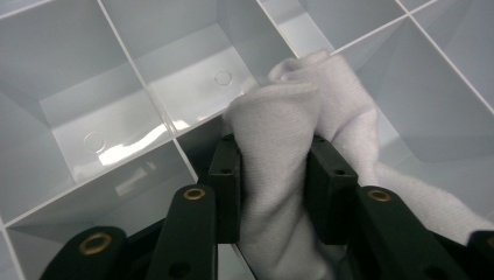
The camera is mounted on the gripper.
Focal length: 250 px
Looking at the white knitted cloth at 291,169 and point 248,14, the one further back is point 248,14.
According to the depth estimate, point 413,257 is 0.049m from the camera.
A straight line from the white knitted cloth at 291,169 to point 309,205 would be 0.015m long.
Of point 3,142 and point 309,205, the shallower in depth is point 309,205.
